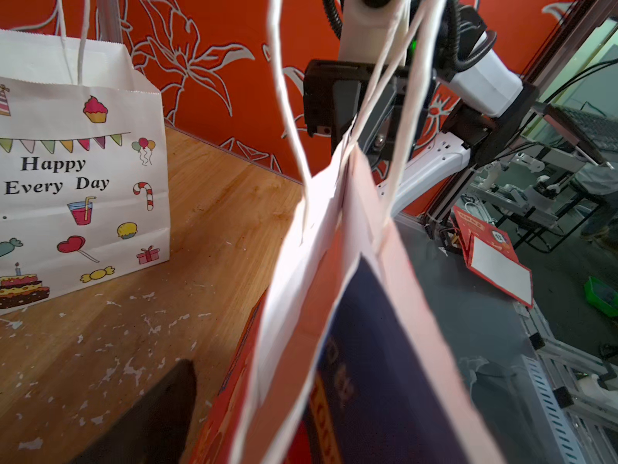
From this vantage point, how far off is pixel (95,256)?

34.9 cm

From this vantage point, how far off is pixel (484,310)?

61.5 cm

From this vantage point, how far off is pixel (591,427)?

49.0 cm

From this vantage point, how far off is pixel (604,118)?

56.1 cm

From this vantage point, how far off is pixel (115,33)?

67.9 cm

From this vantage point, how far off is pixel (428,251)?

70.4 cm

